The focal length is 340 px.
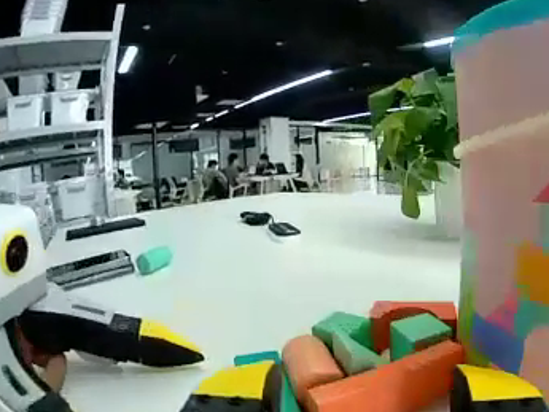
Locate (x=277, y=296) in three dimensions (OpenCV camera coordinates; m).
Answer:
(0.001, 0.093, 0.338)

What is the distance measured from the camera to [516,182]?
0.346 ft

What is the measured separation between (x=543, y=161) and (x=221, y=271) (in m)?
0.405

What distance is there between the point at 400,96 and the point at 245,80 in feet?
16.682

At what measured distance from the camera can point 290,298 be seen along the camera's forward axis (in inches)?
12.96

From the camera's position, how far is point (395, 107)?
48.2cm

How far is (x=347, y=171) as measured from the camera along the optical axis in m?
5.344

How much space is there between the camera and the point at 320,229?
66.1 centimetres

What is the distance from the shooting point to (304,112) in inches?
212.67

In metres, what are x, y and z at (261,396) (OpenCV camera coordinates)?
(-0.006, 0.055, 0.086)

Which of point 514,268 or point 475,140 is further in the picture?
point 475,140

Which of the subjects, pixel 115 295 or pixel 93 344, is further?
pixel 115 295

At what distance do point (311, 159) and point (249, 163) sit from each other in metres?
1.080

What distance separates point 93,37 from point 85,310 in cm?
210.3

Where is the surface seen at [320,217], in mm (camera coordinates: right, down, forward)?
(113, 27, 815)

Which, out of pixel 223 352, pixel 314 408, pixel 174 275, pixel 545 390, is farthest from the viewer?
pixel 174 275

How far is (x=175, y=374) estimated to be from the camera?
0.675ft

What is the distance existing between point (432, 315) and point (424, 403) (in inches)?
2.49

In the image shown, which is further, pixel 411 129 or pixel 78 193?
pixel 78 193

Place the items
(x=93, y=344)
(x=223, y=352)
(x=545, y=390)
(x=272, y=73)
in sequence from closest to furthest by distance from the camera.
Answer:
1. (x=545, y=390)
2. (x=93, y=344)
3. (x=223, y=352)
4. (x=272, y=73)

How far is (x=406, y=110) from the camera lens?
1.544 ft

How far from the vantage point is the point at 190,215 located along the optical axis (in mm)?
1099

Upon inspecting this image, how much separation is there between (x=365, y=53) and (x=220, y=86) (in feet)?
7.836
